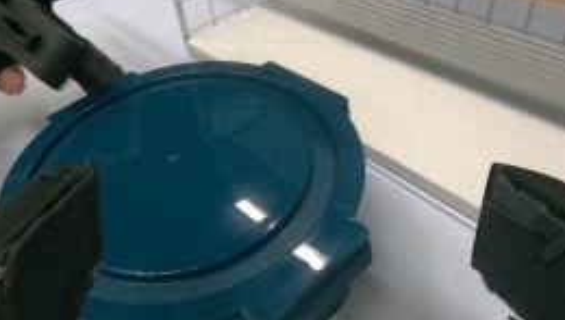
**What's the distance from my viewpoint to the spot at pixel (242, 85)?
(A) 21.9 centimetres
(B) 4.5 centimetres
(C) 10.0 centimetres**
A

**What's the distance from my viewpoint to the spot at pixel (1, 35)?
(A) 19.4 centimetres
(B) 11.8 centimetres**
A

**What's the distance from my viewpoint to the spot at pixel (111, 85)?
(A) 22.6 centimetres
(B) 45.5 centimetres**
A

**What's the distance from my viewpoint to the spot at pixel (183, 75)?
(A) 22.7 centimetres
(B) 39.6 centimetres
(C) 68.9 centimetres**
A

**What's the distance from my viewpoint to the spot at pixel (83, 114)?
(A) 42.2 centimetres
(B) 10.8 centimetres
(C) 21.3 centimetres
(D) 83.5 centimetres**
C

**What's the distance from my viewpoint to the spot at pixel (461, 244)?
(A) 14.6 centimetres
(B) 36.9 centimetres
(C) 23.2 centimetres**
C

